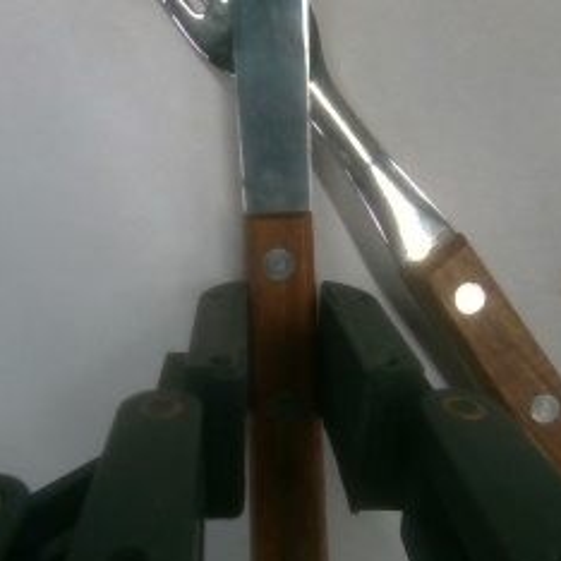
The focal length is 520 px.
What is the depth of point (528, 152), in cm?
11.1
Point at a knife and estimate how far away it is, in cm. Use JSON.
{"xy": [257, 41], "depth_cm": 8.3}
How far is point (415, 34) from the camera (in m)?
0.109
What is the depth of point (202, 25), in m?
0.105
